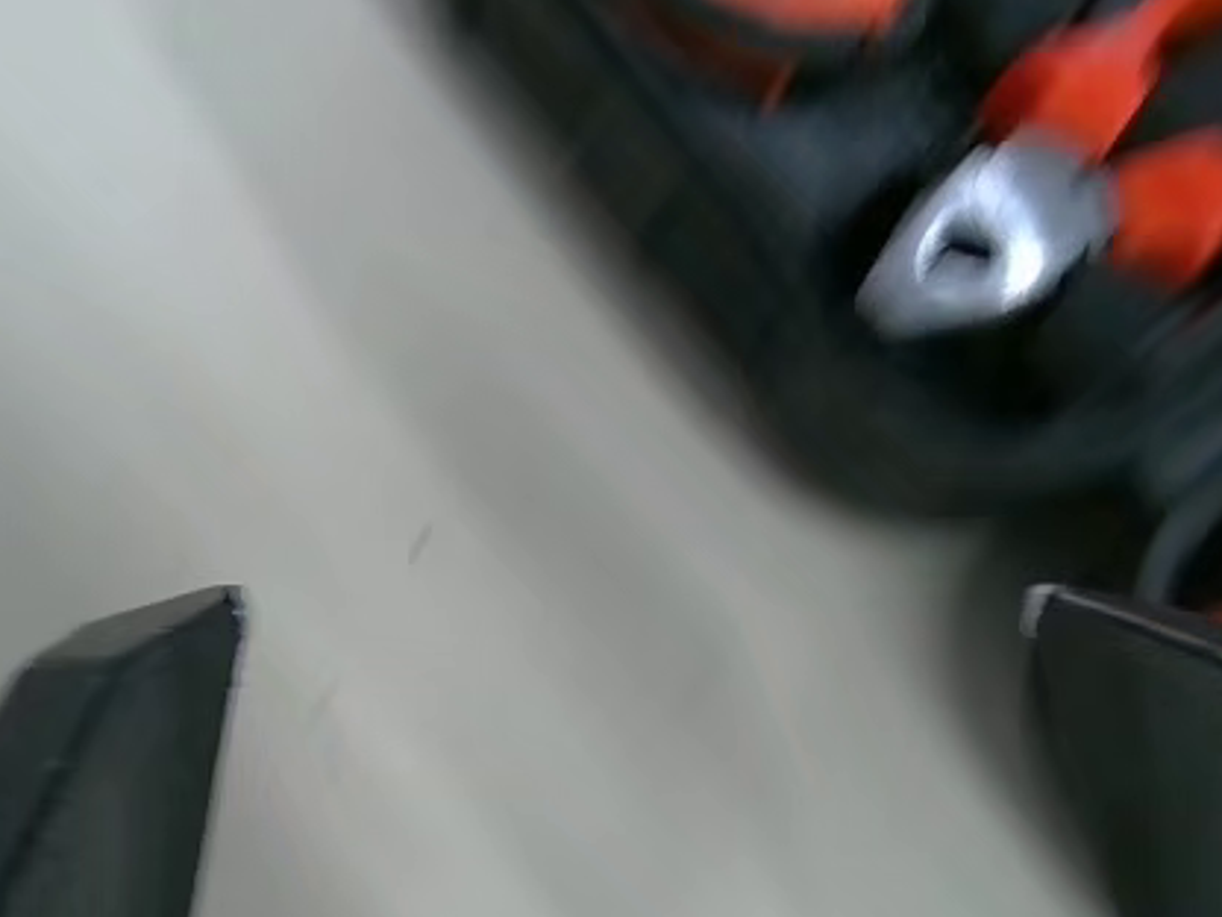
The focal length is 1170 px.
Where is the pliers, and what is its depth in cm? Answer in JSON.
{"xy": [1050, 198], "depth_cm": 16.4}
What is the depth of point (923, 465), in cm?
14.4
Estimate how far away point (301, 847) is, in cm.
12.2
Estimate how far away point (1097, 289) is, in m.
0.159
